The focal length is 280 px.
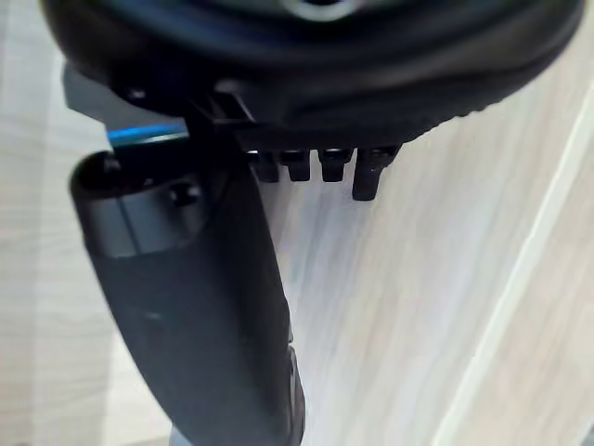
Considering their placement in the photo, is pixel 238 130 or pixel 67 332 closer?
pixel 238 130

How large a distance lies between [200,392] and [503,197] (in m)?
0.142

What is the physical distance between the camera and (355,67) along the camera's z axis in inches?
1.76

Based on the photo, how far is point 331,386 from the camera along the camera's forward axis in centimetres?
20.5

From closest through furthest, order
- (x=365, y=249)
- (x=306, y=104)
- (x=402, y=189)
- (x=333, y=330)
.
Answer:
(x=306, y=104)
(x=402, y=189)
(x=365, y=249)
(x=333, y=330)

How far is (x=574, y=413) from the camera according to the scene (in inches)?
4.78

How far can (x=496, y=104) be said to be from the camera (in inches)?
5.19

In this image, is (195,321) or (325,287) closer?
(195,321)

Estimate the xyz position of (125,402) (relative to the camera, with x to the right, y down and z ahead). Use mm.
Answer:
(-274, 271, 427)

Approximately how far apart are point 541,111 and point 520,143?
0.015 metres

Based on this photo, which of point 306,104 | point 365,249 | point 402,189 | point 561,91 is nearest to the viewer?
point 306,104

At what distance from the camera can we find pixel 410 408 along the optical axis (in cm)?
15.8

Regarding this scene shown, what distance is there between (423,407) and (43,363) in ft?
1.513

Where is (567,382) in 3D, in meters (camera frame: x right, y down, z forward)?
(0.119, 0.070, 0.123)

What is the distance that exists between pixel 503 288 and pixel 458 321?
0.027m

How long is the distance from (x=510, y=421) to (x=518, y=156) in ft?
0.423

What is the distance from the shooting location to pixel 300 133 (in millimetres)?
68

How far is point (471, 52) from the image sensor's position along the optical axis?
4.4cm

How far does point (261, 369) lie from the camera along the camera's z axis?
0.218ft

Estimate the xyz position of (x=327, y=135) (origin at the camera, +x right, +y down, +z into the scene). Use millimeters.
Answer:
(6, -23, 69)

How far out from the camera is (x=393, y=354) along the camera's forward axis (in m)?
0.169

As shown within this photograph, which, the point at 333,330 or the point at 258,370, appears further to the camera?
the point at 333,330

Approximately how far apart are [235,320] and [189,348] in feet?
0.035
